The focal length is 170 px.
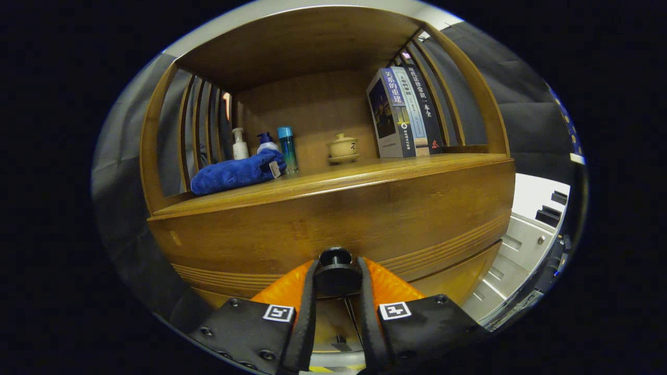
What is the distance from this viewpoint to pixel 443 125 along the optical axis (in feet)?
1.030

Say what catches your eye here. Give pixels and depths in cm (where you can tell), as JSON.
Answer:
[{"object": "round black drawer knob", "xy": [335, 270]}, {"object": "blue towel", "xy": [234, 174], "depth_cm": 27.1}, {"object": "wooden countertop", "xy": [323, 182]}]

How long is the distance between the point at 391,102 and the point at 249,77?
499mm

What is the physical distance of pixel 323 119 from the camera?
521 mm

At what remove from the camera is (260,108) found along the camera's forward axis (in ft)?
1.631

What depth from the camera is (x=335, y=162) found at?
0.484 meters

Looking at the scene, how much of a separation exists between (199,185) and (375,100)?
505 mm

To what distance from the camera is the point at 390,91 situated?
0.307 metres

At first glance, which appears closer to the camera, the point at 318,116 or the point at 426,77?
the point at 426,77

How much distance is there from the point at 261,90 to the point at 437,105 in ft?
1.940

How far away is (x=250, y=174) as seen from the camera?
0.910ft

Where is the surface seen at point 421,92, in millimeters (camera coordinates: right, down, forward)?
(201, -281, 306)

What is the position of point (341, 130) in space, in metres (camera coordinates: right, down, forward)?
(0.009, -0.242, 0.533)

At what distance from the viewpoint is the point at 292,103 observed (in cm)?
50.3

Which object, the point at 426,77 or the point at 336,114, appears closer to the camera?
the point at 426,77

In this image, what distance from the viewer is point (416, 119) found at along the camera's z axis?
0.325m

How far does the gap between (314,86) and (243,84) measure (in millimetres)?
279
